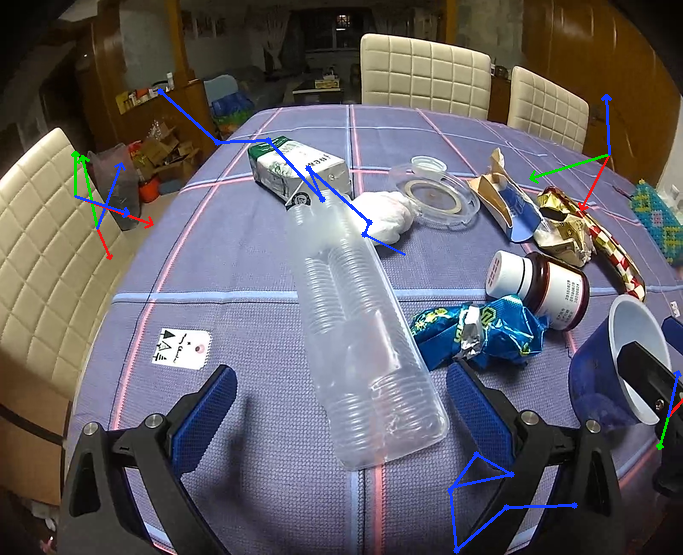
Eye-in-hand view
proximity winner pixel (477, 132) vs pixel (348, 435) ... pixel (348, 435)
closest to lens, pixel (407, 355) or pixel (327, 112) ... pixel (407, 355)
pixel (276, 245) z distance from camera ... 19.4 centimetres
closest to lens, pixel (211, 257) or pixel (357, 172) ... pixel (211, 257)
